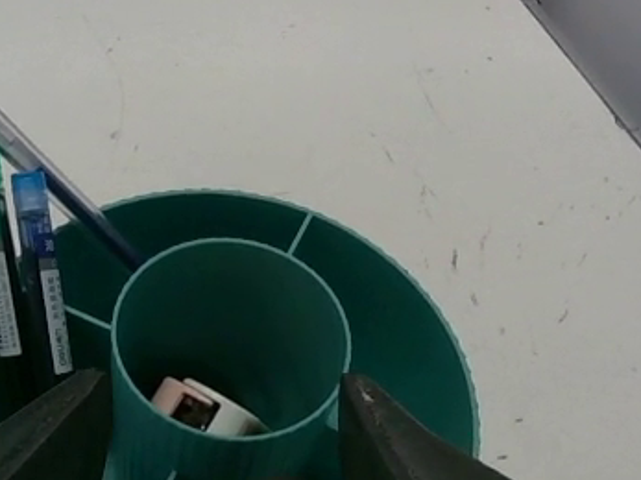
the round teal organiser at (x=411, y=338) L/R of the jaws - right
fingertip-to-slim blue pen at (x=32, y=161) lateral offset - left: 0.06 m
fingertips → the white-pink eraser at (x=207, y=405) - 0.06 m
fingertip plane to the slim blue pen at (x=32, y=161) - 0.08 m
